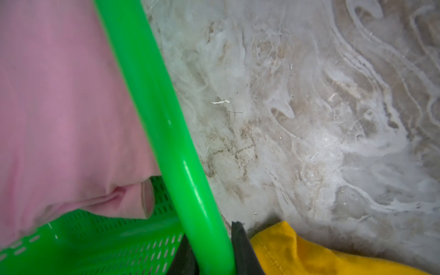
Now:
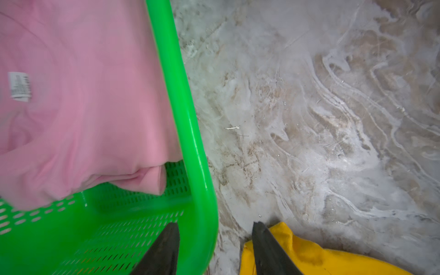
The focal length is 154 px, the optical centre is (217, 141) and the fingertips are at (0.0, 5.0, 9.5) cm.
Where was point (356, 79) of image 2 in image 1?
[389, 30]
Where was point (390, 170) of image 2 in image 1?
[420, 154]
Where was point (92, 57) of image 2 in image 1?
out of view
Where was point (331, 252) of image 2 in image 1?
[347, 259]
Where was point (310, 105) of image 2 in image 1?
[325, 69]
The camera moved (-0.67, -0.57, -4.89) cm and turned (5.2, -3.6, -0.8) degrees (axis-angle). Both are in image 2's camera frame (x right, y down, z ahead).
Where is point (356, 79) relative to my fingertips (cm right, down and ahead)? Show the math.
Match in image 1: (389, 30)
Lens distortion: small
Corrected for the turn = (389, 30) rotated by (-5.2, 3.6, 0.8) degrees = (402, 45)
Disparity in x = 402 - 356 = 46 px
Pixels from centre = 402 - 217 = 185 px
Depth = (focal length * move right - pixels from centre * move ahead) / disparity = (154 * (-0.67) - 185 * (-4.89)) / 46 = (-103.18 - (-904.65)) / 46 = 801.47 / 46 = 17.4 cm
Right of the camera: about 15.7 cm
Down from the camera: about -6.5 cm
From the fingertips = (right, down, depth) - fingertips = (15.7, -6.5, 17.4) - (0.0, 5.0, 9.5) = (15.7, -11.5, 7.9) cm
Between the fingers? no
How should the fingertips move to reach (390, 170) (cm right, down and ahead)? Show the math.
Match in image 1: (420, 154)
Lens distortion: small
Corrected for the turn = (420, 154) rotated by (-5.2, 3.6, 0.8) degrees = (452, 173)
Disparity in x = 452 - 390 = 62 px
Pixels from centre = 452 - 217 = 235 px
Depth = (focal length * move right - pixels from centre * move ahead) / disparity = (154 * (-0.67) - 235 * (-4.89)) / 62 = (-103.18 - (-1149.15)) / 62 = 1045.97 / 62 = 16.9 cm
Right of the camera: about 19.0 cm
Down from the camera: about 3.0 cm
From the fingertips = (right, down, depth) - fingertips = (19.0, 3.0, 16.9) - (0.0, 5.0, 9.5) = (19.0, -2.0, 7.4) cm
Between the fingers? no
